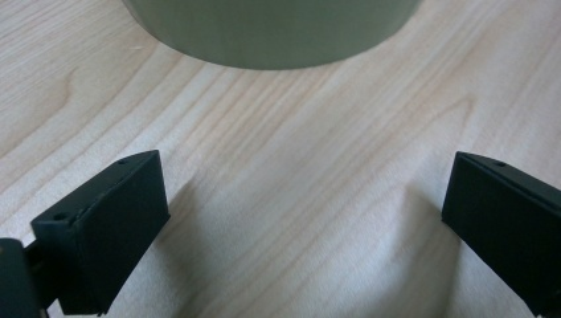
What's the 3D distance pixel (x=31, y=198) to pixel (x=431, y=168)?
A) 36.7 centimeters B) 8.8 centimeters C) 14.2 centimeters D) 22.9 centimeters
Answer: C) 14.2 centimeters
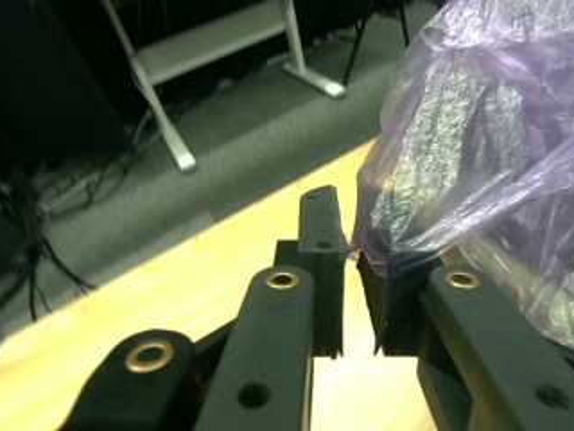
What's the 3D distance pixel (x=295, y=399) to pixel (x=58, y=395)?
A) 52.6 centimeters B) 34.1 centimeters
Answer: B) 34.1 centimeters
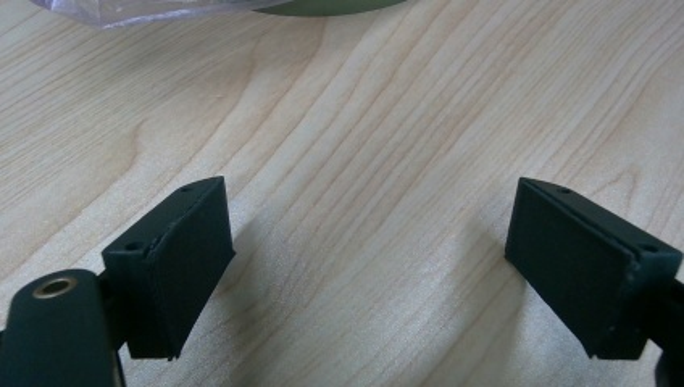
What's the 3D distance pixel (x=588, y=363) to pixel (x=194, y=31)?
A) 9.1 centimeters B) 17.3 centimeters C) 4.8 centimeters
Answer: B) 17.3 centimeters
